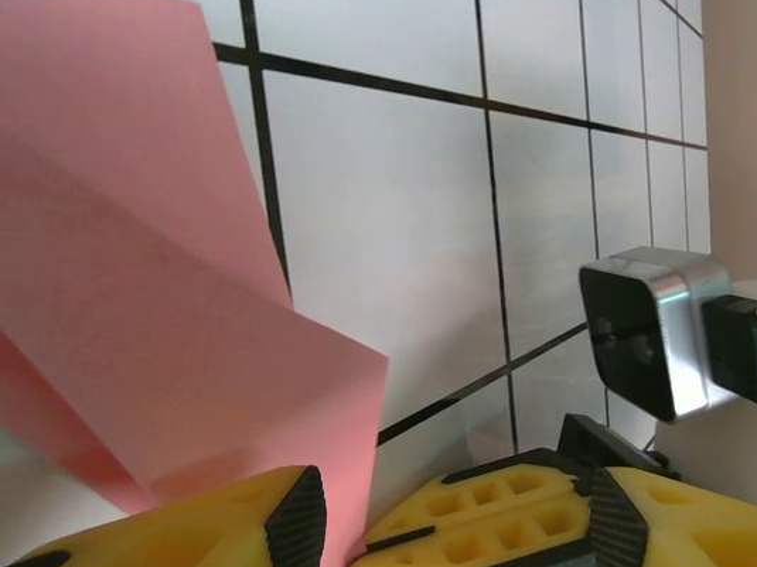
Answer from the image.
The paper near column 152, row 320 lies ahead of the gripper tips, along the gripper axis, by 0.023 meters.
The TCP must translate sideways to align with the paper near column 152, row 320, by 0.058 meters left.
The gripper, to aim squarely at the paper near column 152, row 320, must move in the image up.
